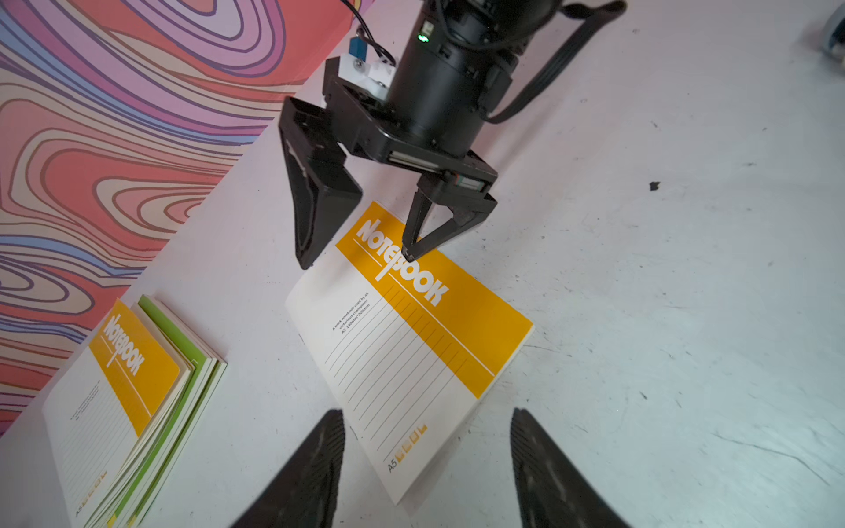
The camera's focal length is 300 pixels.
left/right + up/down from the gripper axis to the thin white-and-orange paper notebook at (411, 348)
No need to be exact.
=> 1 cm left; 7 cm down
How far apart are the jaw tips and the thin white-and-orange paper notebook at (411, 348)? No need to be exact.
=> ~13 cm
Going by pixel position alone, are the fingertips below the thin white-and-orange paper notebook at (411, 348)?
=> yes
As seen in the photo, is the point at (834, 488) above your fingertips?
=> no
